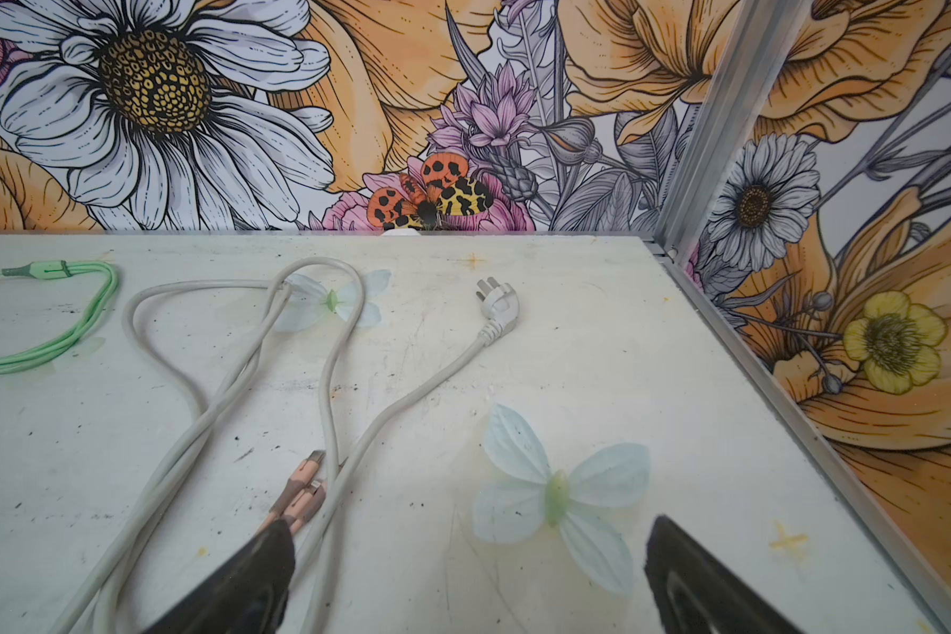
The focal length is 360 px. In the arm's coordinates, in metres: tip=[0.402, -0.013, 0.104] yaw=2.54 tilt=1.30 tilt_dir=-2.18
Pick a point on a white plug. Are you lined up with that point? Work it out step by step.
White plug: at (498, 305)
Spot straight below the gripper: (462, 627)
Offset right in the picture ≈ 0.028 m
Offset up in the picture ≈ 0.191 m
Picture right, in the arm's axes = (cos(yaw), sin(yaw)) = (cos(2.54), sin(2.54)) = (-0.824, 0.566)
Picture up, in the arm's axes = (-sin(yaw), cos(yaw)) = (-0.566, -0.824)
Move = offset right × picture right + offset up × picture up = 0.028 × (-0.824, 0.566) + 0.191 × (-0.566, -0.824) = (-0.131, -0.142) m
New position = tip + move = (0.402, -0.013) + (-0.131, -0.142) = (0.271, -0.155) m
Length of the move = √((-0.131)² + (-0.142)²) = 0.193 m
Lined up (within 0.02 m)? 0.193 ≥ 0.02, so no
